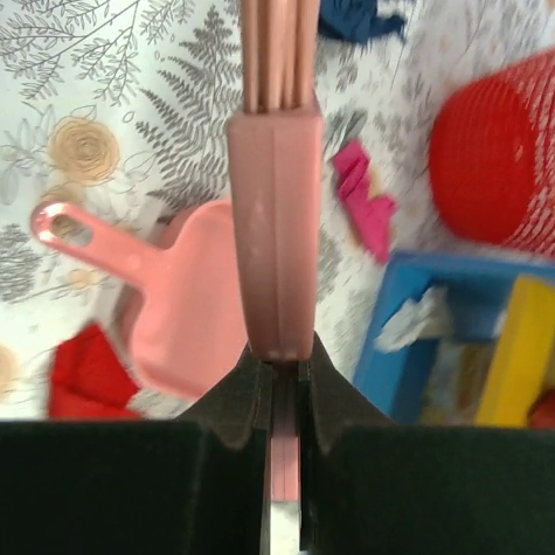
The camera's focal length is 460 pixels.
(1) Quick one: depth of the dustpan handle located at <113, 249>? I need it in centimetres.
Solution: The depth is 26.7 centimetres.
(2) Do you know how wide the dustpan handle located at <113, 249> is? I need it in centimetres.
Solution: Around 2.5 centimetres, I'd say.
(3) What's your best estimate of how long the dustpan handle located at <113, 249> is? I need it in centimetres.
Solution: Probably 7.3 centimetres.
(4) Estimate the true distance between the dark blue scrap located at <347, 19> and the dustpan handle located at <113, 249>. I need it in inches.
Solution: Best guess: 9.9 inches.
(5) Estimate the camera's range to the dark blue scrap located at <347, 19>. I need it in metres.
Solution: It's about 0.352 metres away.
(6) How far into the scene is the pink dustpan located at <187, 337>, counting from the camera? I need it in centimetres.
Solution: I'd say 33.6 centimetres.
